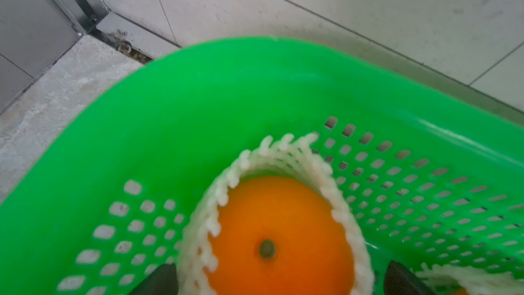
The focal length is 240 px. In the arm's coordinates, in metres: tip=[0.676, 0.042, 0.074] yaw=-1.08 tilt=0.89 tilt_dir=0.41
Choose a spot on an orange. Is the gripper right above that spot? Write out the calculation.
Orange: at (274, 256)
Where the gripper would land: (282, 269)
Offset right in the picture ≈ -0.004 m
Offset up in the picture ≈ 0.005 m
Picture right, in the arm's axes = (cos(yaw), sin(yaw)) = (cos(-1.08), sin(-1.08)) = (0.471, -0.882)
Picture up, in the arm's axes = (-sin(yaw), cos(yaw)) = (0.882, 0.471)
Move = offset right * picture right + offset up * picture up = -0.004 * (0.471, -0.882) + 0.005 * (0.882, 0.471) = (0.003, 0.006) m
Goal = tip + move = (0.676, 0.042) + (0.003, 0.006) = (0.679, 0.048) m
Distance to move = sqrt(0.003^2 + 0.006^2) = 0.007 m
Lined up (within 0.02 m)? 0.007 < 0.02, so yes
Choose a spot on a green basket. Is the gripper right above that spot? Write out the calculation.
Green basket: at (208, 105)
Where the gripper would land: (282, 269)
Offset right in the picture ≈ -0.029 m
Offset up in the picture ≈ 0.051 m
Picture right, in the arm's axes = (cos(yaw), sin(yaw)) = (cos(-1.08), sin(-1.08)) = (0.471, -0.882)
Picture up, in the arm's axes = (-sin(yaw), cos(yaw)) = (0.882, 0.471)
Move = offset right * picture right + offset up * picture up = -0.029 * (0.471, -0.882) + 0.051 * (0.882, 0.471) = (0.031, 0.050) m
Goal = tip + move = (0.676, 0.042) + (0.031, 0.050) = (0.707, 0.092) m
Distance to move = sqrt(0.031^2 + 0.050^2) = 0.059 m
Lined up (within 0.02 m)? 0.059 >= 0.02, so no
